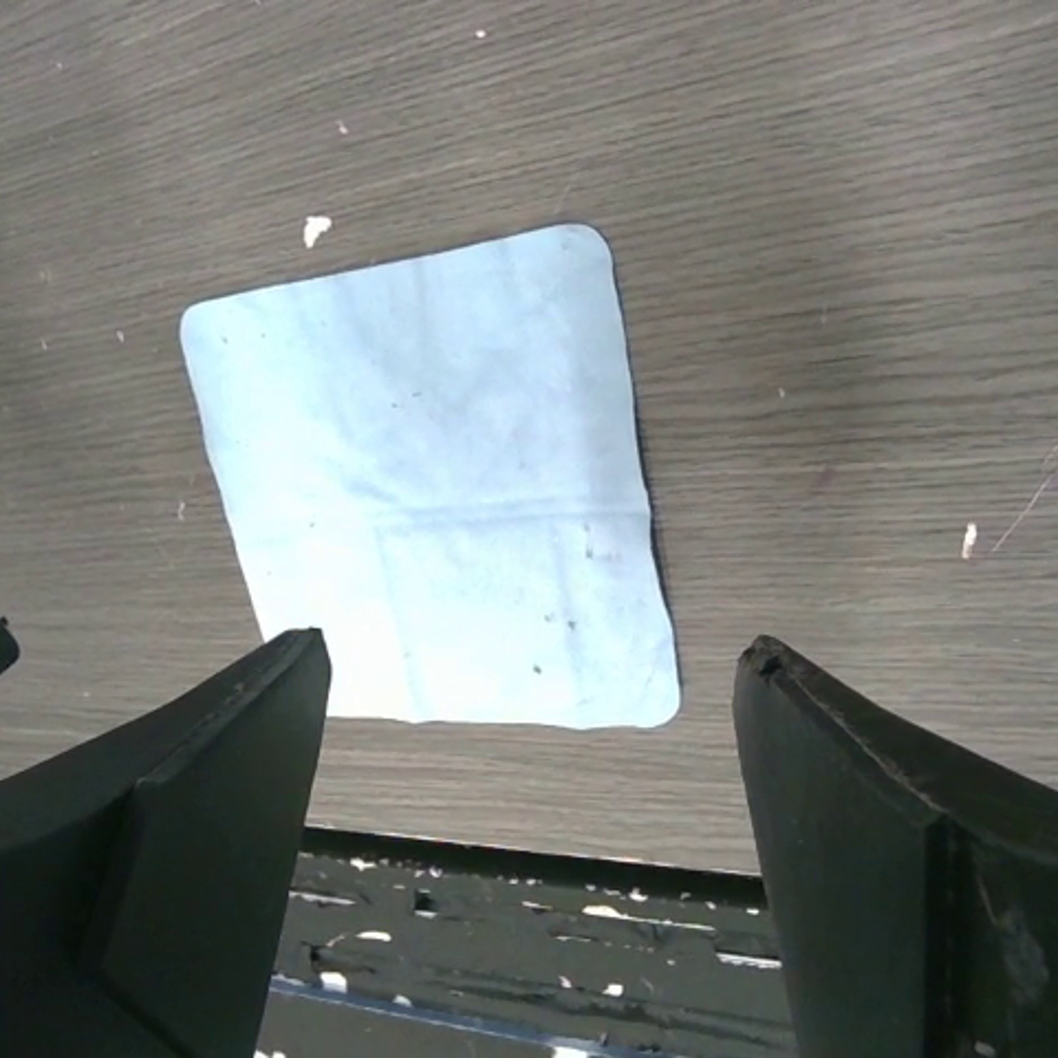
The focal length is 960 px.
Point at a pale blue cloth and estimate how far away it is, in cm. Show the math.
Location: (413, 384)
Endpoints: (390, 265), (481, 721)
Size in the image = sqrt((481 - 390)^2 + (721 - 265)^2) = 465 px
Actual size ≈ 13.3 cm
Distance = focal length * actual size / size in the image = 960 * 13.3 / 465 = 27.5 cm
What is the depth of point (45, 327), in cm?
30.8
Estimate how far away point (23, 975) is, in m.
0.07
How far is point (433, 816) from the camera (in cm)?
30.5
